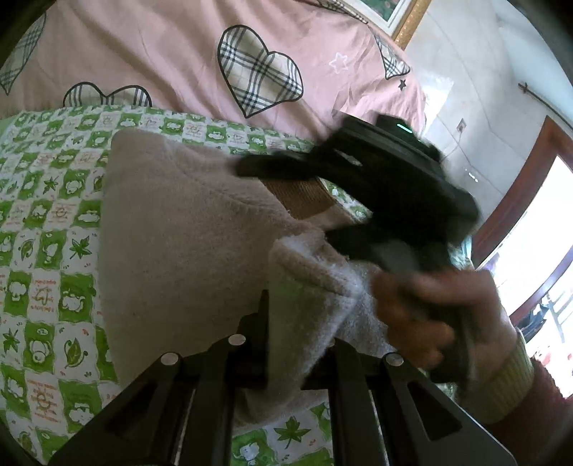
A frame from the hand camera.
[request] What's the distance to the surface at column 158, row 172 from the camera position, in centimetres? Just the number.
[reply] 17.9
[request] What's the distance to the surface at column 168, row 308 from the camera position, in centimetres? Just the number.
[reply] 12.3
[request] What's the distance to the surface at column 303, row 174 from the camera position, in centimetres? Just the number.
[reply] 12.8
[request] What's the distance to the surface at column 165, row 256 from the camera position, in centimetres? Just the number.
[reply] 14.4
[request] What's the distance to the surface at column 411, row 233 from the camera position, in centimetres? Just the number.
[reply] 12.4
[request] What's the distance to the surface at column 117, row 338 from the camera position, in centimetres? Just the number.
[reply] 9.5
